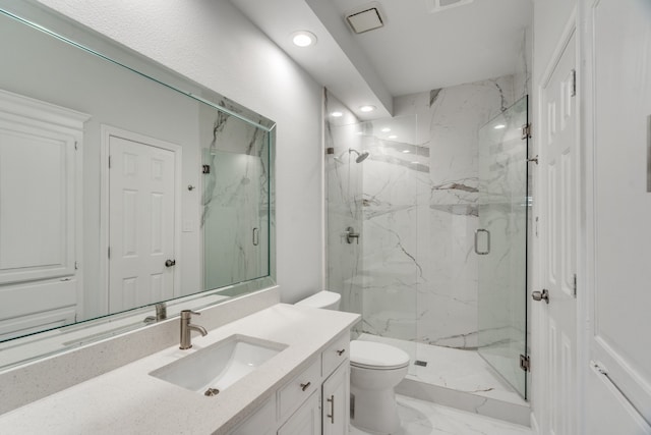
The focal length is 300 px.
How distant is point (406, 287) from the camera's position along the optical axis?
2.69 m

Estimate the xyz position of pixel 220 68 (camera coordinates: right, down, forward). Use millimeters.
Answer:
(-521, -734, 1485)

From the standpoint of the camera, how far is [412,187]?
2852 millimetres

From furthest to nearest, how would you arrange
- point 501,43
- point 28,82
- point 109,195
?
point 501,43 > point 109,195 > point 28,82

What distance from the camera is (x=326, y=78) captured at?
7.66 ft

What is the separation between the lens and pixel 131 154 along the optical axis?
1.08m

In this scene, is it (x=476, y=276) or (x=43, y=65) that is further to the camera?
(x=476, y=276)

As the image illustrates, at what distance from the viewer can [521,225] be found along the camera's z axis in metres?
2.13

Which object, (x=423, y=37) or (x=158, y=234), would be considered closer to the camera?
(x=158, y=234)

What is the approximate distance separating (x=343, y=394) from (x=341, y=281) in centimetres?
119

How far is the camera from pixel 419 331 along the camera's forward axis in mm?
3076

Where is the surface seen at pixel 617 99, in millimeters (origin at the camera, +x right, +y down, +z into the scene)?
(718, -290, 738)

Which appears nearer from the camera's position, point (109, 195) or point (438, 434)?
point (109, 195)

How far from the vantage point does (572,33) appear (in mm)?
1118

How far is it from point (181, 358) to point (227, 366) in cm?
23

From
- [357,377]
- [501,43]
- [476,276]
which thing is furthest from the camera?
[476,276]

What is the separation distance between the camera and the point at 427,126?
3104mm

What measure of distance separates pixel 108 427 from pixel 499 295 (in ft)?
8.61

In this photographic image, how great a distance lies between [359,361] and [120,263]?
1480 millimetres

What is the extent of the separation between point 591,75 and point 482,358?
253cm

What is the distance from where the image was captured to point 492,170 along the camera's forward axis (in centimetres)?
253

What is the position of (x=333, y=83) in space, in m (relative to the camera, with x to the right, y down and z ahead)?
(0.06, -1.07, 2.40)

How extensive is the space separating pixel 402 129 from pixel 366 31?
0.86m
